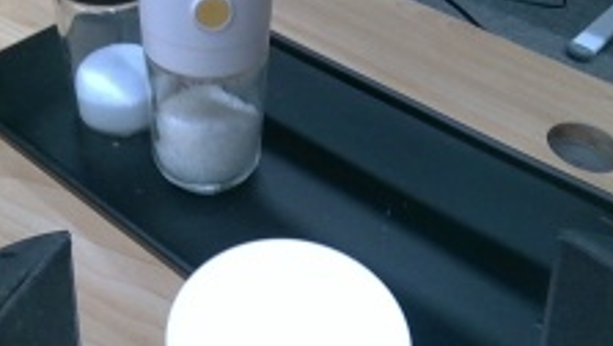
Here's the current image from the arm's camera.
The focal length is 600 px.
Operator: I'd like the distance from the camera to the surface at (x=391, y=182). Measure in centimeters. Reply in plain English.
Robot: Its depth is about 35.1 cm.
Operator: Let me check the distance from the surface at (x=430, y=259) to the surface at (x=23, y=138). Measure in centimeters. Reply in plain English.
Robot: I'd say 23.9 cm.
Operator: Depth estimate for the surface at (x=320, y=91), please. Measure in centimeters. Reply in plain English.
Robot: About 40.7 cm from the camera.
